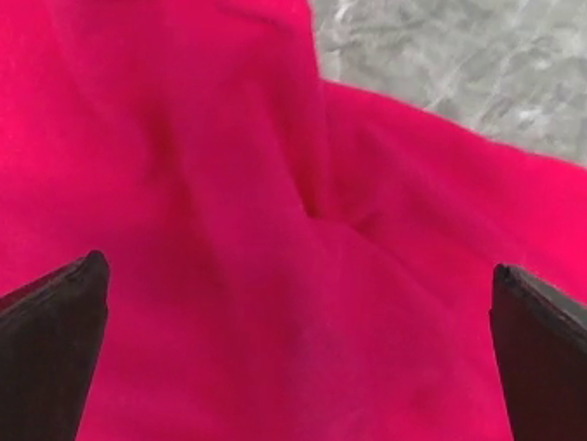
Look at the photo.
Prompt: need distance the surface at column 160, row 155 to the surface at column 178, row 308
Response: Around 4.9 cm

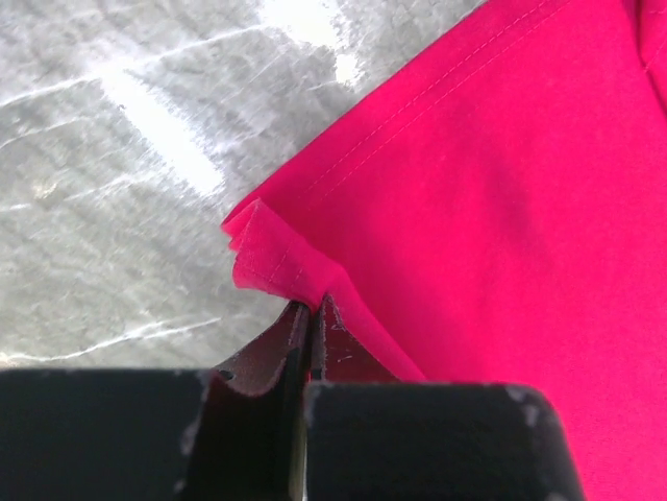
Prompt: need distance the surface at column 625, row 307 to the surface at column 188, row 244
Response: Around 20.5 cm

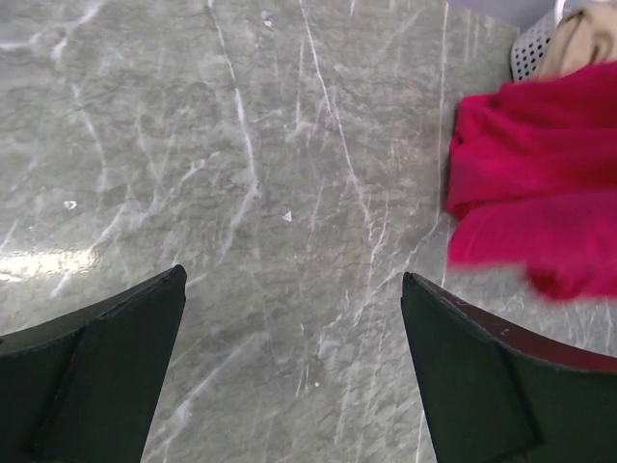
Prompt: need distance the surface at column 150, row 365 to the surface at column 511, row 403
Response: Around 10.0 cm

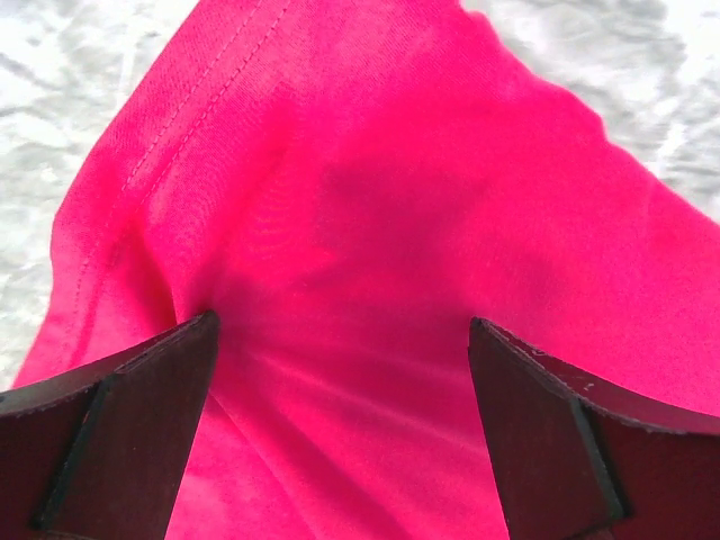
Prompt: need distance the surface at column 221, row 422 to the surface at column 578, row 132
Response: Around 15.7 cm

